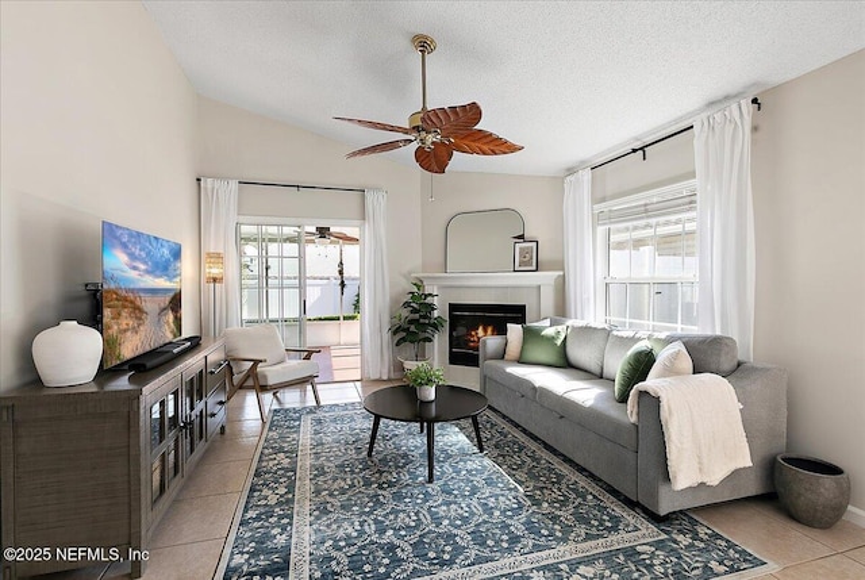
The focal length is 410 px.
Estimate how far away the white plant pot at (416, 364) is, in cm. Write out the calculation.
Endpoints: (399, 362), (430, 363)
Physical span ≈ 38.4 cm
Apparent span = √((430 − 399)² + (363 − 362)²) = 31 px
Distance = focal length × physical span / apparent span = 410 × 38.4 / 31 = 507.9 cm
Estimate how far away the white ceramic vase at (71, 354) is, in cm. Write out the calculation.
Endpoints: (31, 353), (103, 353)
Physical span ≈ 31.5 cm
Apparent span = 103 − 31 = 72 px
Distance = focal length × physical span / apparent span = 410 × 31.5 / 72 = 179.4 cm
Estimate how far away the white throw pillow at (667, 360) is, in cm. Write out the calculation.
Endpoints: (649, 371), (693, 371)
Physical span ≈ 26.9 cm
Apparent span = 693 − 649 = 44 px
Distance = focal length × physical span / apparent span = 410 × 26.9 / 44 = 250.7 cm
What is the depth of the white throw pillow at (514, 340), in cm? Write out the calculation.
Endpoints: (515, 324), (512, 361)
Physical span ≈ 38.0 cm
Apparent span = √((515 − 512)² + (361 − 324)²) = 37 px
Distance = focal length × physical span / apparent span = 410 × 38.0 / 37 = 421.1 cm
